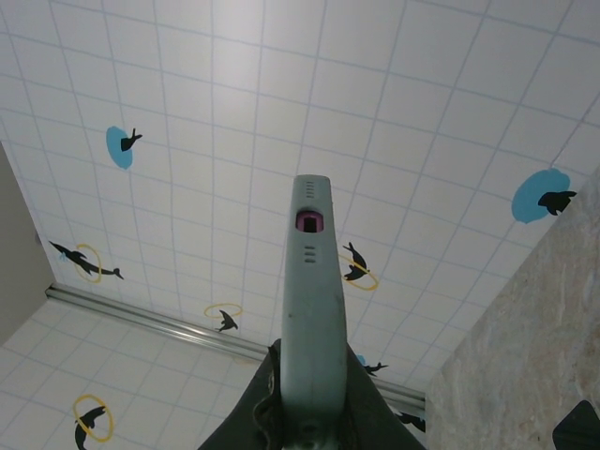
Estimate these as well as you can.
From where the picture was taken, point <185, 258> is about 75.9 centimetres away.
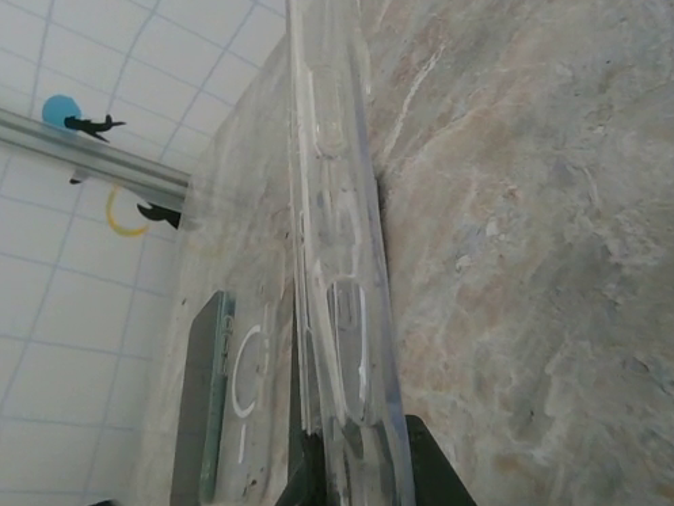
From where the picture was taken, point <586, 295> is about 13.4 centimetres away.
